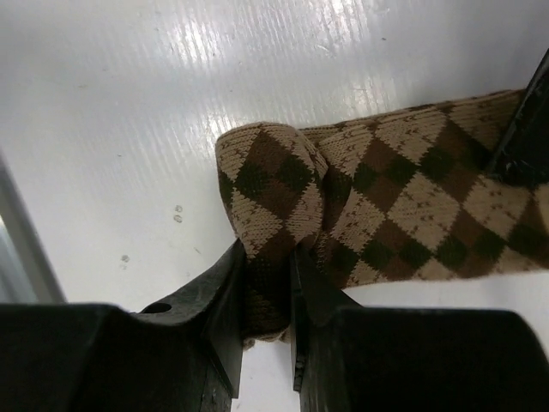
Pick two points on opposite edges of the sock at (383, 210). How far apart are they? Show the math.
Actual span ≈ 11.8 cm
Edges: (237, 235), (521, 187)
Apparent span = √((521 - 237)² + (235 - 187)²) = 288 px
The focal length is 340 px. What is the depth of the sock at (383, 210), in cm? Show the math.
Depth = focal length · actual span / apparent span = 340 · 11.8 / 288 = 13.9 cm
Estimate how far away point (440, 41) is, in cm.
14.3
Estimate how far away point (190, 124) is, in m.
0.16
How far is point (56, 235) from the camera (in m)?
0.18
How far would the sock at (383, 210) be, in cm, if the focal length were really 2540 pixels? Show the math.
Depth = focal length · actual span / apparent span = 2540 · 11.8 / 288 = 104.1 cm
